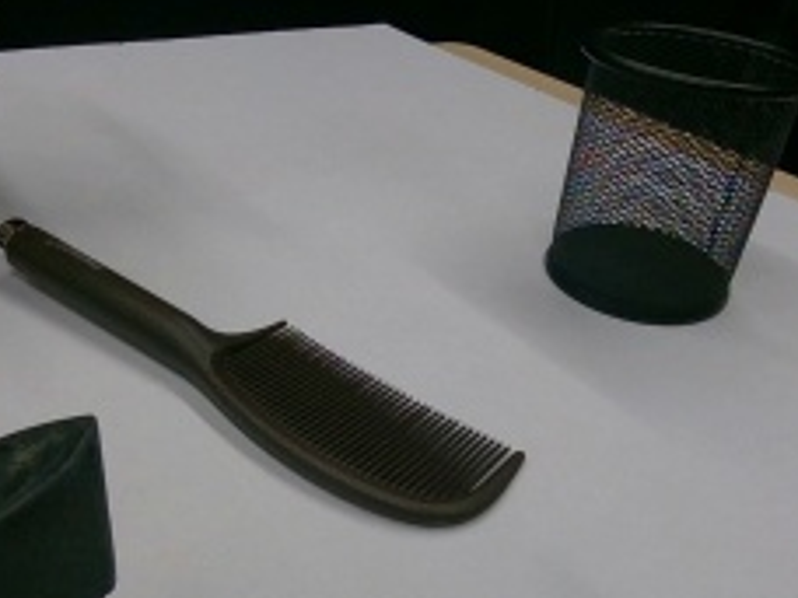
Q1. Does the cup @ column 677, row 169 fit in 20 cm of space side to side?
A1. yes

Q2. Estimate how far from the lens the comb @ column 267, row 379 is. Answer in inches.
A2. 10.0 in

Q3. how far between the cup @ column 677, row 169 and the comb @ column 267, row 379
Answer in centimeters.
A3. 17.1 cm

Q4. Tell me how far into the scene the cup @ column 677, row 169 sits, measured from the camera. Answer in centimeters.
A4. 28.5 cm

